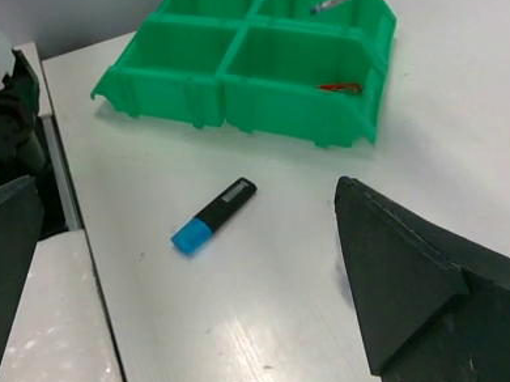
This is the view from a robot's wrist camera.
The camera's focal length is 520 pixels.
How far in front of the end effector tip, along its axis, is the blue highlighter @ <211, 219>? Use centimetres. 17.3 centimetres.
